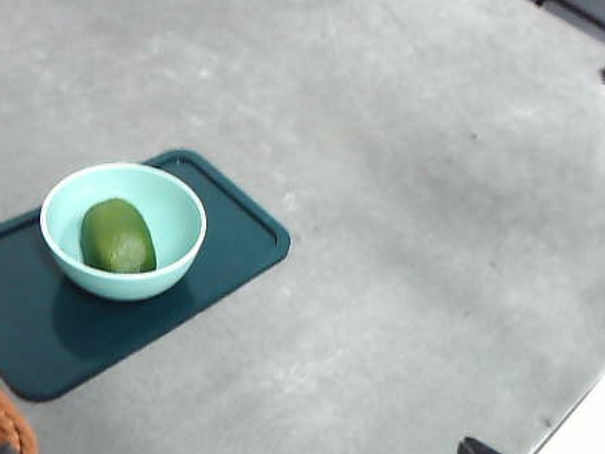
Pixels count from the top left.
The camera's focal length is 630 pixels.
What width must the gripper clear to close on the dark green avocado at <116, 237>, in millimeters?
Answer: 53 mm
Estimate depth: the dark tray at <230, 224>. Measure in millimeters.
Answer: 561 mm
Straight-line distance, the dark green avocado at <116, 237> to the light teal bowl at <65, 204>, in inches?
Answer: 2.3 in
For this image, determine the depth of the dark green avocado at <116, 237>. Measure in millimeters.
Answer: 466 mm
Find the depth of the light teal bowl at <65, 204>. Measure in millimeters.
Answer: 491 mm
